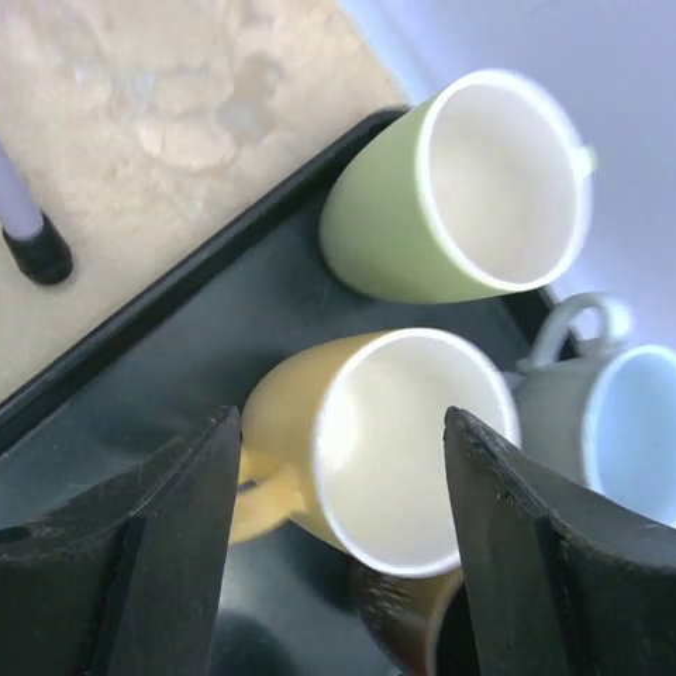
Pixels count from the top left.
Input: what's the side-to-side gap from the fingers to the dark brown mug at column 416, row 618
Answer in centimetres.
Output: Just about 2.8 cm right.
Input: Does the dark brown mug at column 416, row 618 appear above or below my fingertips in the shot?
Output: In the shot, the dark brown mug at column 416, row 618 is below the fingertips.
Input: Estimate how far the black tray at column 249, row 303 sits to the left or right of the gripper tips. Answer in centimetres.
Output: My estimate is 4.2 cm left.
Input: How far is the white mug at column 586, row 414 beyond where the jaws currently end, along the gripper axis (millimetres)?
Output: 68 mm forward.
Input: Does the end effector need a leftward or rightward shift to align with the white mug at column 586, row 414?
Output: For the white mug at column 586, row 414, it's right.
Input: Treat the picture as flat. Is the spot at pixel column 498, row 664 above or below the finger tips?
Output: In the picture, the spot at pixel column 498, row 664 is below the finger tips.
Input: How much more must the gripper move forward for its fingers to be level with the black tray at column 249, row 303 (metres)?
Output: The black tray at column 249, row 303 is 0.125 m ahead.
